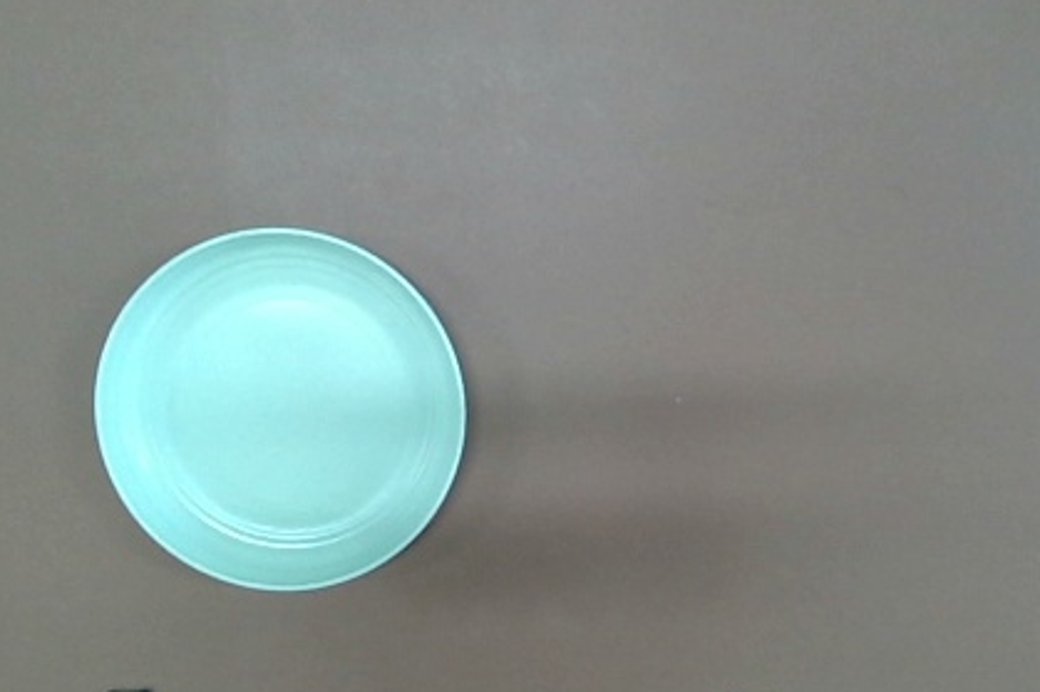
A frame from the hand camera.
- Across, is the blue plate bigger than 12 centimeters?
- Yes
